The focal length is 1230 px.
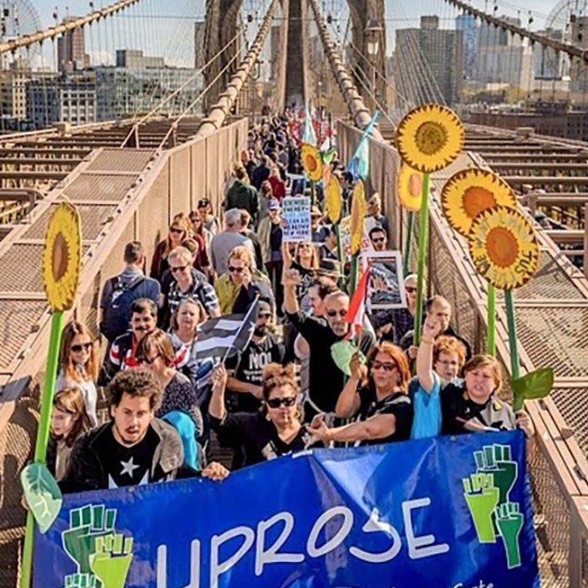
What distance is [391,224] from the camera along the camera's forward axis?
1182cm

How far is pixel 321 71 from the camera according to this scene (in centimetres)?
4274

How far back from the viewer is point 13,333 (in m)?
5.83

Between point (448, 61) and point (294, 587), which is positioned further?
point (448, 61)

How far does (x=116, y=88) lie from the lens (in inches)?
1599

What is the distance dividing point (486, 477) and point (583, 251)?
4214mm

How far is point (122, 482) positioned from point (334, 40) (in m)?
42.7

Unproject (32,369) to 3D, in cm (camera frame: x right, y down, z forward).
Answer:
(-114, 33, 534)

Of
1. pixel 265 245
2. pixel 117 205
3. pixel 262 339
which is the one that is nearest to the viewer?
pixel 262 339

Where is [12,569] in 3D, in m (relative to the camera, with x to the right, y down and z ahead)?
(-1.09, 1.07, 4.75)

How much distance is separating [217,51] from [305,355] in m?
44.9

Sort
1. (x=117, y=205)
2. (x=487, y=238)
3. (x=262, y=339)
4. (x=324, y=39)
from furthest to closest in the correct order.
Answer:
(x=324, y=39), (x=117, y=205), (x=262, y=339), (x=487, y=238)

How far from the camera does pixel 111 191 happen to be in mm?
9377

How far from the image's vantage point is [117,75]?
36994 mm

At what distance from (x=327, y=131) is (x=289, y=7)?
88.6 ft

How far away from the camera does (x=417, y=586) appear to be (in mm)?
4468

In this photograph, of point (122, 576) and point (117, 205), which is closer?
point (122, 576)

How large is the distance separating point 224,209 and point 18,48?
834 cm

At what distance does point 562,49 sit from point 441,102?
29.4 feet

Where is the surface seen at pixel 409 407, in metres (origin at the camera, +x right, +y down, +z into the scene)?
(0.45, 0.44, 4.80)

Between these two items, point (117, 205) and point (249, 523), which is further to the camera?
point (117, 205)

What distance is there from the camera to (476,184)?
5217 mm

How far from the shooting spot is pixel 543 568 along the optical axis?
472cm
